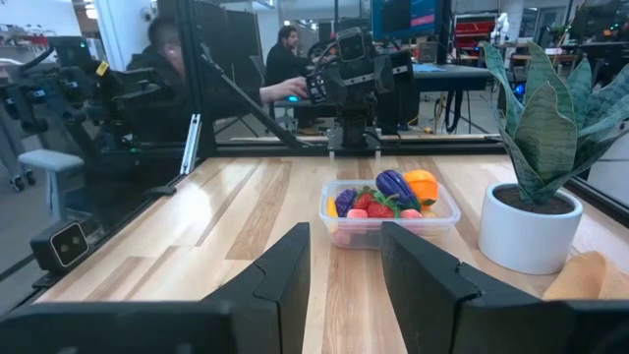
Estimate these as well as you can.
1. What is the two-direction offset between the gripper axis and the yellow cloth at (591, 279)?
Getting the TCP in line with the yellow cloth at (591, 279) takes 10.5 inches to the right and 6.0 inches down.
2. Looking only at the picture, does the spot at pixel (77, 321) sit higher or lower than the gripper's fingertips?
In the picture, the spot at pixel (77, 321) appears lower than the gripper's fingertips.
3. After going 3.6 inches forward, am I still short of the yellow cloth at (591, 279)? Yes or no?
Yes.
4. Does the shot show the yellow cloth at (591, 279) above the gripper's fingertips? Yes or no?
No.
